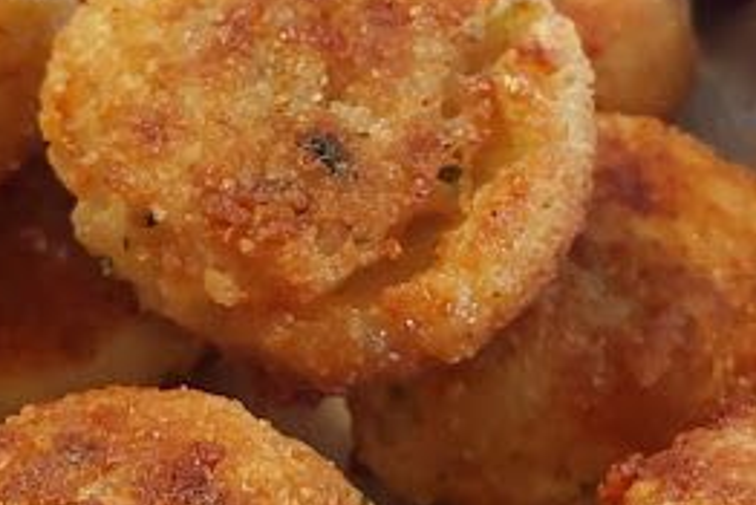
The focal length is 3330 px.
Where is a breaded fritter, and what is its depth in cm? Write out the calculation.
Location: (324, 131)
Opposite edges: (47, 73), (584, 189)
Apparent size = √((584 - 47)² + (189 - 73)²) = 549 px
Real size ≈ 4.7 cm
Distance = focal length · real size / apparent size = 3330 · 4.7 / 549 = 28.5 cm
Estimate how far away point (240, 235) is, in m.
0.280
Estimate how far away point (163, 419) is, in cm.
28.2
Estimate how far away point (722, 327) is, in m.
0.300
